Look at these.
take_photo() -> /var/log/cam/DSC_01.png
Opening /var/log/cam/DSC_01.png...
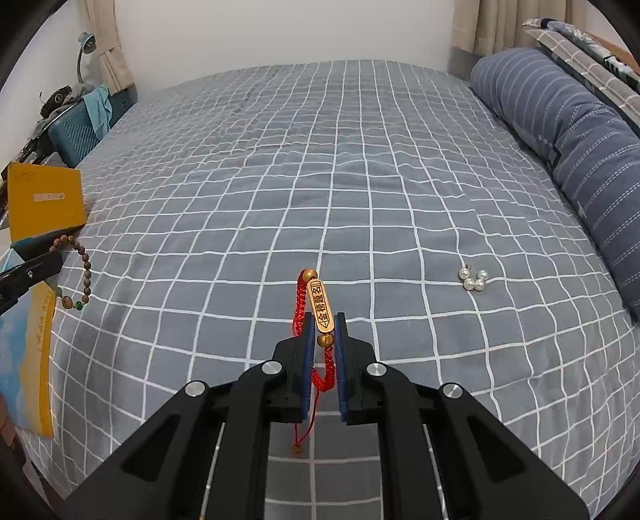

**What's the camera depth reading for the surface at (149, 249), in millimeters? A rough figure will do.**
249 mm.

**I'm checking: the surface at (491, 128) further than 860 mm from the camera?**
No.

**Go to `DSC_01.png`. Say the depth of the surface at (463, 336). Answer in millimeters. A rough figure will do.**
177 mm.

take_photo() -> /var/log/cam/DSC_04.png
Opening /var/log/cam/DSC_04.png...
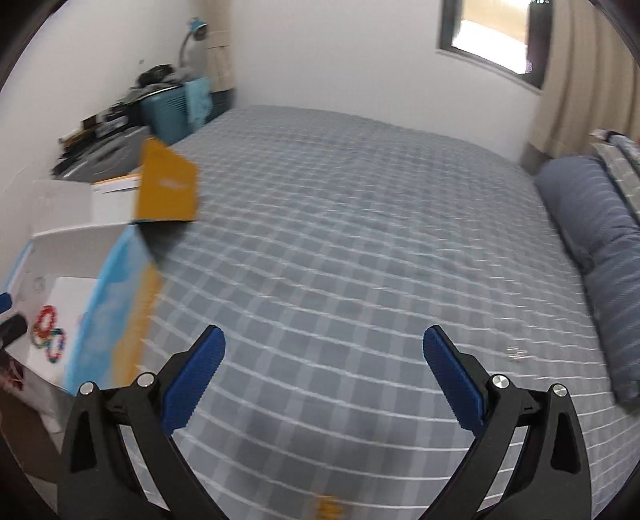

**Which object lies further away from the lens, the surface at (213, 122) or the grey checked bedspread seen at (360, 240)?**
The surface at (213, 122).

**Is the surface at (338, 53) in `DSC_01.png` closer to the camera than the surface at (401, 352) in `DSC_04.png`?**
No.

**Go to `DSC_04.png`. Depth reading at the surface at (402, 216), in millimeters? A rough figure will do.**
517 mm.

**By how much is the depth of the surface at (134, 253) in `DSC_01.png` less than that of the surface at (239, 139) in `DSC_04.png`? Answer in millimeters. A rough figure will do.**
579 mm.

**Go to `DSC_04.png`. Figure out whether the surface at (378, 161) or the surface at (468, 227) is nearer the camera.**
The surface at (468, 227).

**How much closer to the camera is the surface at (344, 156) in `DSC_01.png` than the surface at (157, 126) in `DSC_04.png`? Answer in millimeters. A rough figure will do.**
352 mm.

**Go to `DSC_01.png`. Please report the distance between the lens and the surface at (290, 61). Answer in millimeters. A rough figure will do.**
717 mm.

